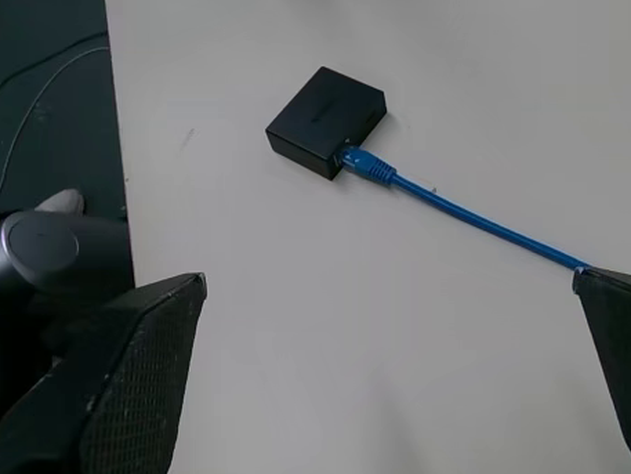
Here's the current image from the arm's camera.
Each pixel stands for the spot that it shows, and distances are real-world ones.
Operator: For the log: distance between pixel (340, 50) and pixel (381, 137)?
Robot: Roughly 7.2 centimetres.
Operator: Locate a plug and estimate the distance from the camera (cm).
Robot: (363, 166), 27.2 centimetres
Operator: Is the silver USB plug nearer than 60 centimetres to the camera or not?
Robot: This image doesn't seem to have a silver USB plug in it.
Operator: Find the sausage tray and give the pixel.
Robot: I can't see the sausage tray here.
